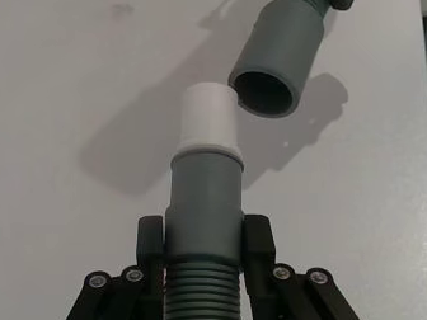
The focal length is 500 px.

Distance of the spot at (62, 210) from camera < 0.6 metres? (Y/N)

Y

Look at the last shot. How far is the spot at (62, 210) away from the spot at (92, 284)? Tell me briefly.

0.16 metres

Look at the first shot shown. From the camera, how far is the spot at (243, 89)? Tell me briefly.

Approximately 0.20 metres.

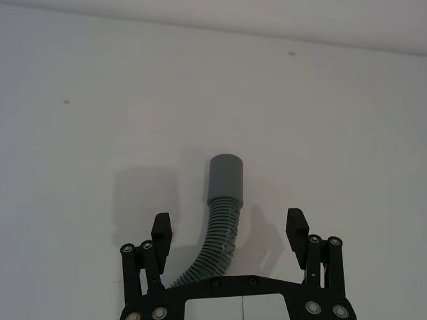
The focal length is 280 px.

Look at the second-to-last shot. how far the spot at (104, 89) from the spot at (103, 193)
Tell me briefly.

roughly 0.08 metres

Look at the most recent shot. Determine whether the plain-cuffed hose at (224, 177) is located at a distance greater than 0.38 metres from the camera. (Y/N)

N

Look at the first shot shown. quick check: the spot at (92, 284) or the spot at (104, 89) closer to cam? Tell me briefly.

Looks like the spot at (92, 284).

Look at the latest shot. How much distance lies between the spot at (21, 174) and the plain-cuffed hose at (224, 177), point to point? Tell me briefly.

Roughly 0.17 metres in a straight line.

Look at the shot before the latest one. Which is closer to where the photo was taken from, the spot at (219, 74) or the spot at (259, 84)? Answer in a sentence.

It looks like the spot at (259, 84) is nearer.

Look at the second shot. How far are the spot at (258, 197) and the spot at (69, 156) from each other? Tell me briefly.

About 0.17 metres.

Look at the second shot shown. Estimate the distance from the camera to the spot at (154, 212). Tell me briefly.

About 0.22 metres.

